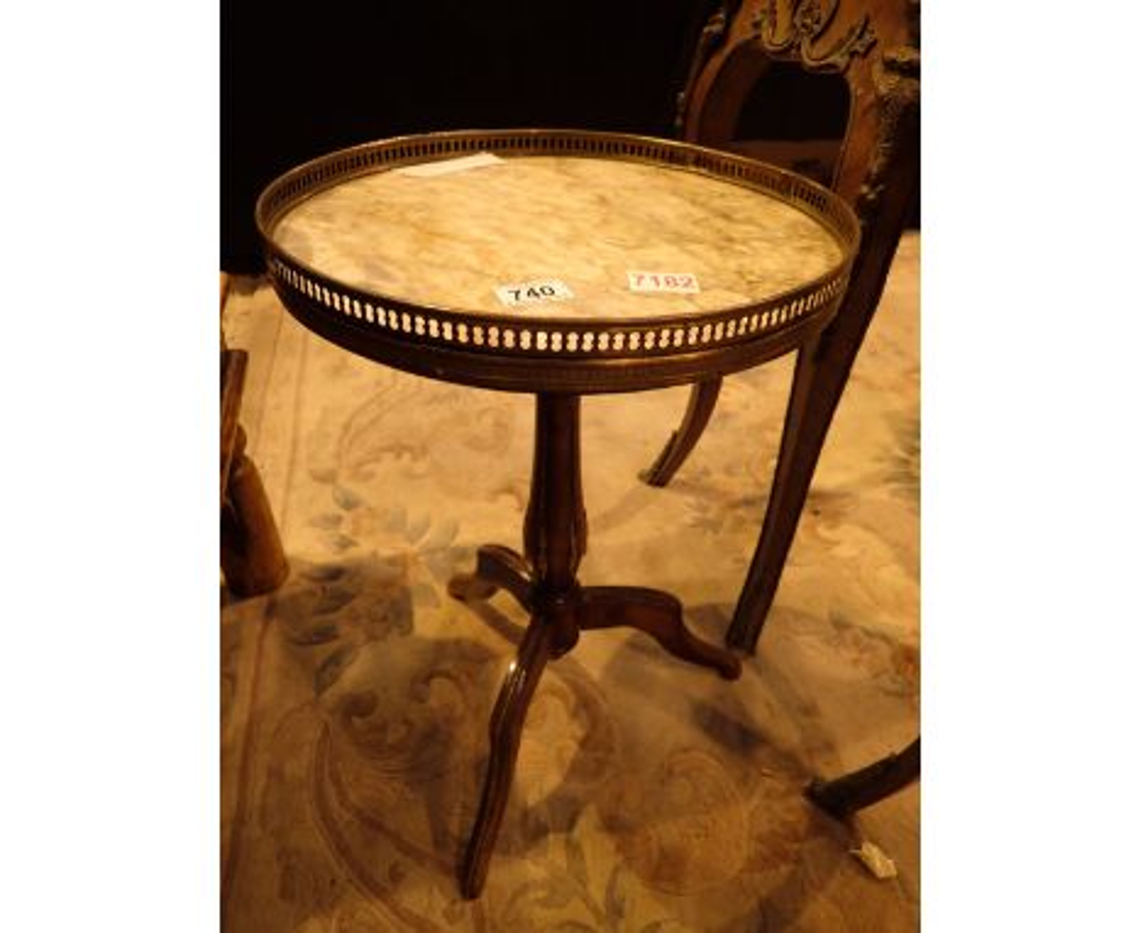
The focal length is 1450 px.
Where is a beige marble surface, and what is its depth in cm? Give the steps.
Pixel: (558, 235)
Opposite edges: (274, 230), (836, 245)
Apparent size = √((836 - 274)² + (245 - 230)²) = 562 px
Physical size ≈ 36.8 cm
Distance = focal length × physical size / apparent size = 1450 × 36.8 / 562 = 94.9 cm
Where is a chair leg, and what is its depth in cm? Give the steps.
Pixel: (792, 475)
Opposite edges: (741, 648), (834, 333)
Apparent size = √((834 - 741)² + (648 - 333)²) = 328 px
Physical size ≈ 25.0 cm
Distance = focal length × physical size / apparent size = 1450 × 25.0 / 328 = 110.5 cm
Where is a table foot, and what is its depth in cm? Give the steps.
Pixel: (504, 751)
Opposite edges: (467, 897), (538, 616)
Apparent size = √((538 - 467)² + (897 - 616)²) = 290 px
Physical size ≈ 20.2 cm
Distance = focal length × physical size / apparent size = 1450 × 20.2 / 290 = 101.0 cm
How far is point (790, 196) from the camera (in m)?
1.029
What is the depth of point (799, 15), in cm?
107.9
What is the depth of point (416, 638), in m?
1.200
